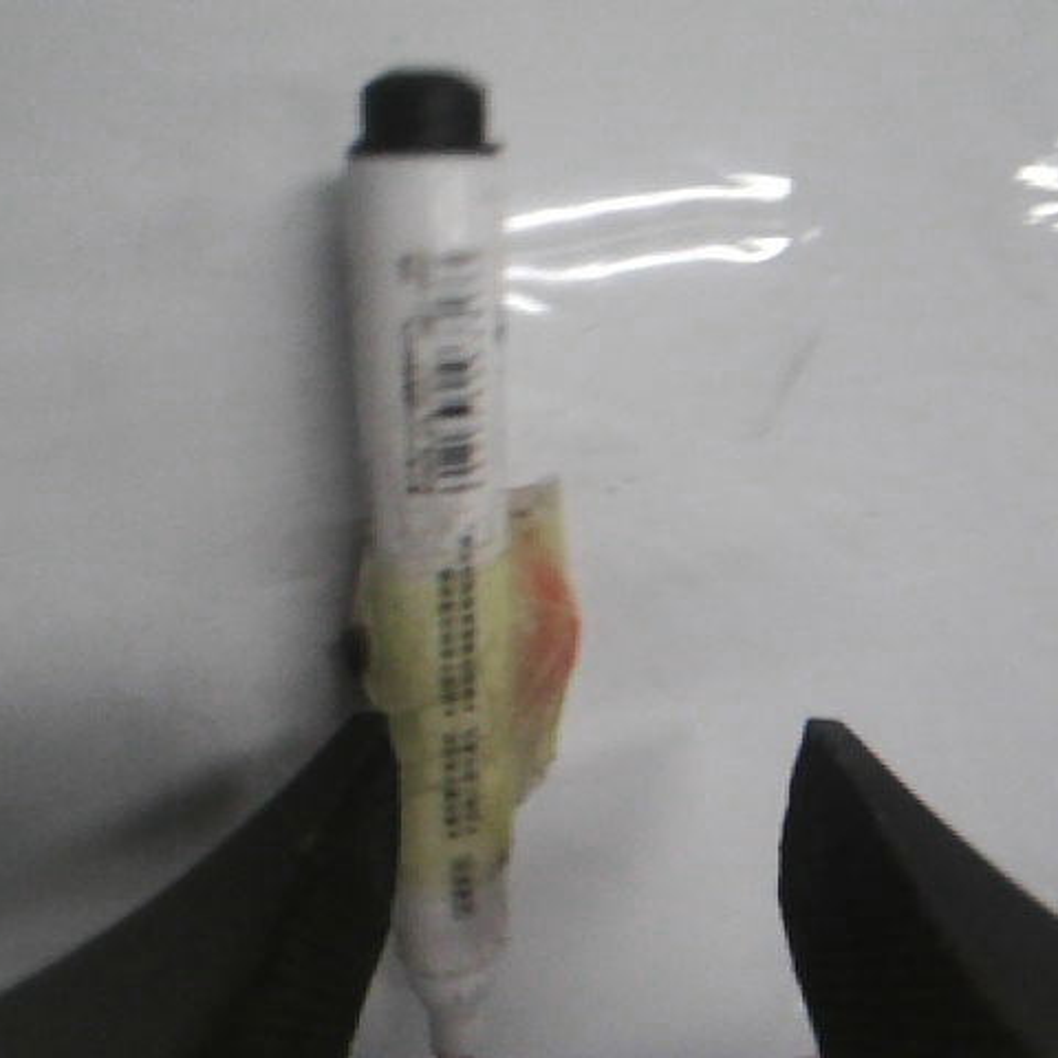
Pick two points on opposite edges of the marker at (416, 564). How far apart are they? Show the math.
Physical size ≈ 1.5 cm
Endpoints: (365, 566), (510, 561)
Apparent size = √((510 - 365)² + (566 - 561)²) = 145 px
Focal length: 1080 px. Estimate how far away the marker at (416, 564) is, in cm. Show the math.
Depth = focal length × physical size / apparent size = 1080 × 1.5 / 145 = 11.2 cm
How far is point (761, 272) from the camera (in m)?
0.144
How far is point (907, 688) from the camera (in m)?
0.174
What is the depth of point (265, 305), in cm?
13.1
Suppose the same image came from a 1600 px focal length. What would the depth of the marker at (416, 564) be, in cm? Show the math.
Depth = focal length × physical size / apparent size = 1600 × 1.5 / 145 = 16.6 cm
